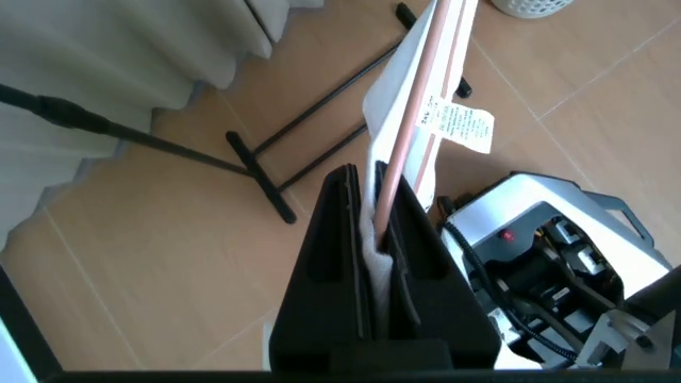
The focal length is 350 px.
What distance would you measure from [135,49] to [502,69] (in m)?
1.151

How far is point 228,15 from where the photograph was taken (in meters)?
0.978

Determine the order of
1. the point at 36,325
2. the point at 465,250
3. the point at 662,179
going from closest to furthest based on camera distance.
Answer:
1. the point at 465,250
2. the point at 662,179
3. the point at 36,325

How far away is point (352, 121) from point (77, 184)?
1139 millimetres

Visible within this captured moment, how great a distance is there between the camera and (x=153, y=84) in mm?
1035

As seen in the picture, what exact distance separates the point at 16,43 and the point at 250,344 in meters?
1.068

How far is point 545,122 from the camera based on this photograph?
117.4cm

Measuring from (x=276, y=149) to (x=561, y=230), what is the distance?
3.107 feet

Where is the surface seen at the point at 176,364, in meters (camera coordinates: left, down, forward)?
(0.598, 0.637, 1.266)

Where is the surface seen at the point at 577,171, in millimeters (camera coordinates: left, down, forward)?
(-801, -68, 1149)

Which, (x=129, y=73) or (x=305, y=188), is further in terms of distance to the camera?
(x=305, y=188)

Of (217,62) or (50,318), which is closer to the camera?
(217,62)

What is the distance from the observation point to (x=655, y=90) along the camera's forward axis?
1135 mm

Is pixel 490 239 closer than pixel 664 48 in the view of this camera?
Yes

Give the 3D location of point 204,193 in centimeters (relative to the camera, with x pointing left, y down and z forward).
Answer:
(50.6, 0.4, 131.2)

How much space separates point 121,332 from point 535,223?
1489 mm

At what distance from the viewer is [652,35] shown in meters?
1.148

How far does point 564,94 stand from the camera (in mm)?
1173

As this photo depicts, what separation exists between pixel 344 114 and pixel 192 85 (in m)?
0.550

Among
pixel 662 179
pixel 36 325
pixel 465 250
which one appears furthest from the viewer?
pixel 36 325

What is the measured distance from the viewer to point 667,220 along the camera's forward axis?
1.099 metres

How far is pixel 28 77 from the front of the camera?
2.463 feet

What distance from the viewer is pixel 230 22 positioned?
1.018m
